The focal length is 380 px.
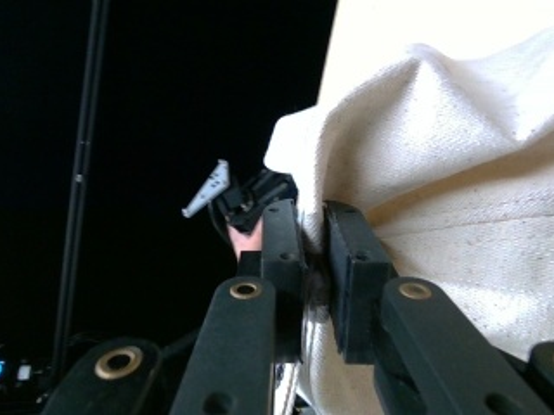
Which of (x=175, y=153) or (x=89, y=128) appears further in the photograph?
(x=175, y=153)

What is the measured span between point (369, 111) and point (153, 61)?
1.155 m

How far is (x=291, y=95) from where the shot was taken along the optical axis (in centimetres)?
131.0

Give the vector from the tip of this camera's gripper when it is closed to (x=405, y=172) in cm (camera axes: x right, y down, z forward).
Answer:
(3.5, -2.0, 1.3)

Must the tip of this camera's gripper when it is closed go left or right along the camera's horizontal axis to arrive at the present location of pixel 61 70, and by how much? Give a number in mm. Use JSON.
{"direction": "left", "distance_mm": 610}

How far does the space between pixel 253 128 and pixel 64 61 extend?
58.6 cm

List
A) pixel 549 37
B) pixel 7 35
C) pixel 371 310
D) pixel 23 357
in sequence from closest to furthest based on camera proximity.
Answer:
pixel 371 310
pixel 549 37
pixel 7 35
pixel 23 357

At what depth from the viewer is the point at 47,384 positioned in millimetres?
1255

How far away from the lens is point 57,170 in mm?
1104

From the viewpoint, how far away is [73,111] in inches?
42.41

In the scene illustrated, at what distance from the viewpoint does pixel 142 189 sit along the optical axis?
3.968ft

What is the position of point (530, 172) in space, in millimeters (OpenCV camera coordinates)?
(98, -14, 144)

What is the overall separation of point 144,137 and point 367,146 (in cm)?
115.2

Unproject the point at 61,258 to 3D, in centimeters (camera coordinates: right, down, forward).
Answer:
(-68.1, 16.2, 117.9)

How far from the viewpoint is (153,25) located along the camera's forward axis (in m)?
1.095

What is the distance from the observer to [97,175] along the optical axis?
1146 millimetres

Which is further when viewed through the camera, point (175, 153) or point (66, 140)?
point (175, 153)

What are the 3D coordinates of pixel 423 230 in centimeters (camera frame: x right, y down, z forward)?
(6.1, 1.0, 15.7)

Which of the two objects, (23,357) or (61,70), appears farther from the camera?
(23,357)

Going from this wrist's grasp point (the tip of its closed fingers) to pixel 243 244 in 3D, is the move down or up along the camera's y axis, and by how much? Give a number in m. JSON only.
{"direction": "down", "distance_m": 0.042}

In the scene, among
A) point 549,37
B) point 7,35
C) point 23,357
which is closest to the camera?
point 549,37

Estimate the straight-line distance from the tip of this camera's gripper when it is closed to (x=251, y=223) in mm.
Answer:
393

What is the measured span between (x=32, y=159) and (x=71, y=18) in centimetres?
41.2

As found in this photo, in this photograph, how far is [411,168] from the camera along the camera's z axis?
12.4 centimetres

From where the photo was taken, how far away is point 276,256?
84 millimetres

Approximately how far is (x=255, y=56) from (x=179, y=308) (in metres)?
0.929

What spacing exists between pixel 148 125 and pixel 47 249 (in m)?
0.498
